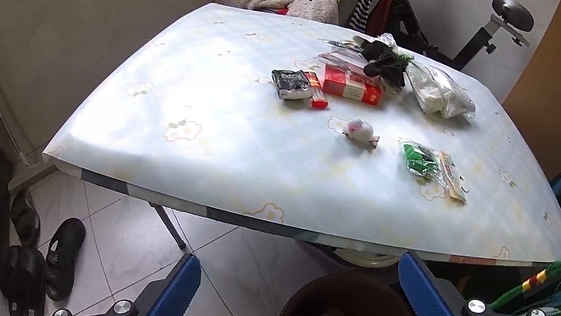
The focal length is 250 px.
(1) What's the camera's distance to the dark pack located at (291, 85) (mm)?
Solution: about 318 mm
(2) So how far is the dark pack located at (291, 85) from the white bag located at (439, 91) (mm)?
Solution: about 246 mm
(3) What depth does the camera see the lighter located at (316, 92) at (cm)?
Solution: about 33.7 cm
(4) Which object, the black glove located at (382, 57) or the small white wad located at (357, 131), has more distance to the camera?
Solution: the black glove
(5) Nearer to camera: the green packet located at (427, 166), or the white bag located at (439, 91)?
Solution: the green packet
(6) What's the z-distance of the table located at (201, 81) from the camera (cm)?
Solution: about 33.1 cm
